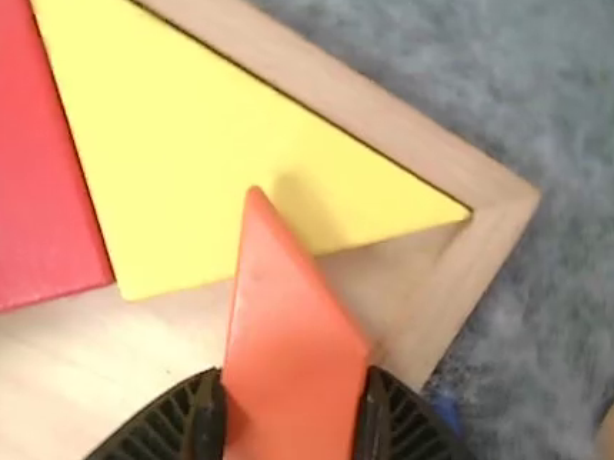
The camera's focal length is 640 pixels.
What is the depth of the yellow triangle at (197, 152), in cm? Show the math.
True span ≈ 4.8 cm
Endpoints: (118, 281), (247, 73)
Span in the image = sqrt((247 - 118)^2 + (281 - 73)^2) = 245 px
Depth = focal length * true span / span in the image = 640 * 4.8 / 245 = 12.5 cm
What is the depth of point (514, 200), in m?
0.127
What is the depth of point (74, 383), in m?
0.137
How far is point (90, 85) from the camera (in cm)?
12.4
